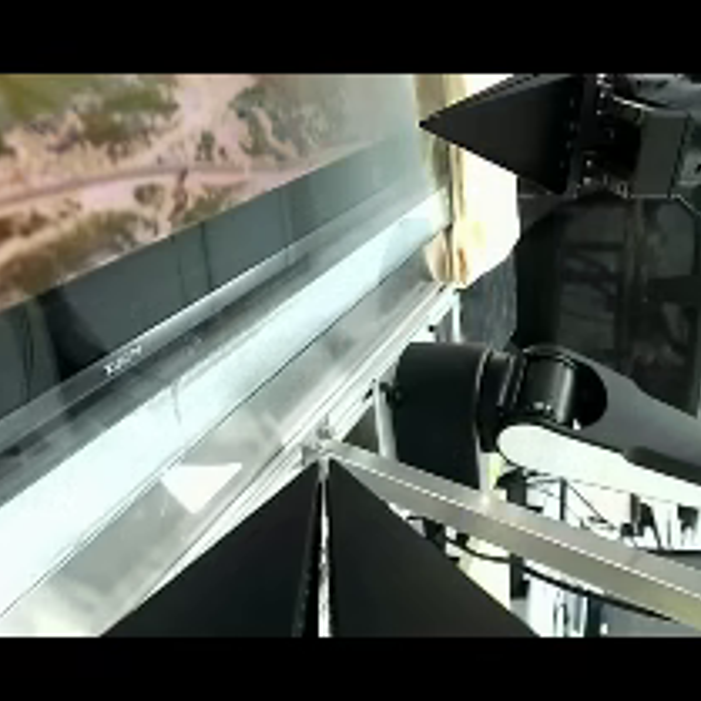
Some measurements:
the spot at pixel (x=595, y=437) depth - 22.7 inches.
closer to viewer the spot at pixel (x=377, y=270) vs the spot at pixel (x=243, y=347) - The spot at pixel (x=243, y=347).
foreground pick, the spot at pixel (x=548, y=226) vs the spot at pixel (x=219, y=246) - The spot at pixel (x=219, y=246).
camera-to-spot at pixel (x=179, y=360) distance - 16.3 inches.
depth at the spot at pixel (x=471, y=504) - 17.4 inches.
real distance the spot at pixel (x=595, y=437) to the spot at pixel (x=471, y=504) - 6.8 inches.
